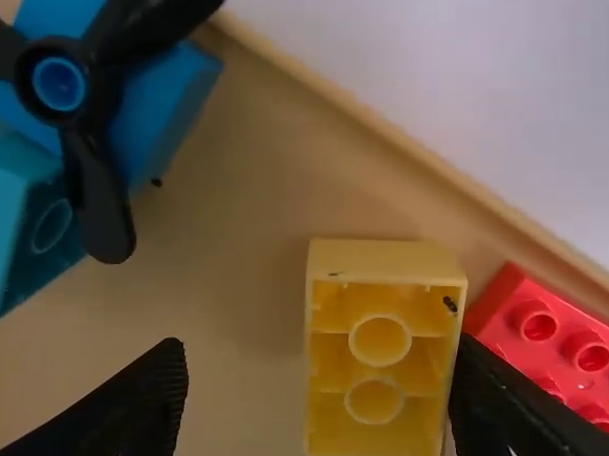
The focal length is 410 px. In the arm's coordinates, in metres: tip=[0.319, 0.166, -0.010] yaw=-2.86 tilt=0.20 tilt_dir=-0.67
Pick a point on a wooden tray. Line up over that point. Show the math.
Wooden tray: pixel (248, 205)
Where the gripper would land: (316, 357)
Gap right in the picture ~ -0.019 m
Gap up in the picture ~ 0.032 m
Picture right, in the arm's axes = (cos(yaw), sin(yaw)) = (cos(-2.86), sin(-2.86)) = (-0.961, -0.278)
Picture up, in the arm's axes = (-sin(yaw), cos(yaw)) = (0.278, -0.961)
Move = gap right * picture right + gap up * picture up = -0.019 * (-0.961, -0.278) + 0.032 * (0.278, -0.961) = (0.027, -0.025) m
Goal = tip + move = (0.319, 0.166) + (0.027, -0.025) = (0.346, 0.141) m
Distance to move = sqrt(0.027**2 + (-0.025)**2) = 0.037 m
Lined up before moving (within 0.02 m)? 0.037 >= 0.02, so no
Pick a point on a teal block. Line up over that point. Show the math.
Teal block: pixel (2, 216)
Where the gripper would land: (316, 357)
Gap right in the picture ~ -0.054 m
Gap up in the picture ~ 0.039 m
Picture right, in the arm's axes = (cos(yaw), sin(yaw)) = (cos(-2.86), sin(-2.86)) = (-0.961, -0.278)
Picture up, in the arm's axes = (-sin(yaw), cos(yaw)) = (0.278, -0.961)
Move = gap right * picture right + gap up * picture up = -0.054 * (-0.961, -0.278) + 0.039 * (0.278, -0.961) = (0.063, -0.022) m
Goal = tip + move = (0.319, 0.166) + (0.063, -0.022) = (0.382, 0.144) m
Distance to move = sqrt(0.063**2 + (-0.022)**2) = 0.067 m
Lined up before moving (within 0.02 m)? 0.067 >= 0.02, so no
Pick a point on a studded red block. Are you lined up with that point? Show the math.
Studded red block: pixel (573, 347)
Where the gripper would land: (316, 357)
Gap right in the picture ~ 0.062 m
Gap up in the picture ~ -0.001 m
Picture right, in the arm's axes = (cos(yaw), sin(yaw)) = (cos(-2.86), sin(-2.86)) = (-0.961, -0.278)
Picture up, in the arm's axes = (-sin(yaw), cos(yaw)) = (0.278, -0.961)
Move = gap right * picture right + gap up * picture up = 0.062 * (-0.961, -0.278) + (-0.001) * (0.278, -0.961) = (-0.060, -0.016) m
Goal = tip + move = (0.319, 0.166) + (-0.060, -0.016) = (0.259, 0.150) m
Distance to move = sqrt((-0.060)**2 + (-0.016)**2) = 0.062 m
Lined up (within 0.02 m)? 0.062 >= 0.02, so no
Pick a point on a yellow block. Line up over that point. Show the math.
Yellow block: pixel (377, 347)
Where the gripper would land: (316, 357)
Gap right in the picture ~ 0.014 m
Gap up in the picture ~ 0.008 m
Picture right, in the arm's axes = (cos(yaw), sin(yaw)) = (cos(-2.86), sin(-2.86)) = (-0.961, -0.278)
Picture up, in the arm's axes = (-sin(yaw), cos(yaw)) = (0.278, -0.961)
Move = gap right * picture right + gap up * picture up = 0.014 * (-0.961, -0.278) + 0.008 * (0.278, -0.961) = (-0.011, -0.012) m
Goal = tip + move = (0.319, 0.166) + (-0.011, -0.012) = (0.308, 0.154) m
Distance to move = sqrt((-0.011)**2 + (-0.012)**2) = 0.016 m
Lined up before moving (within 0.02 m)? 0.016 < 0.02, so yes
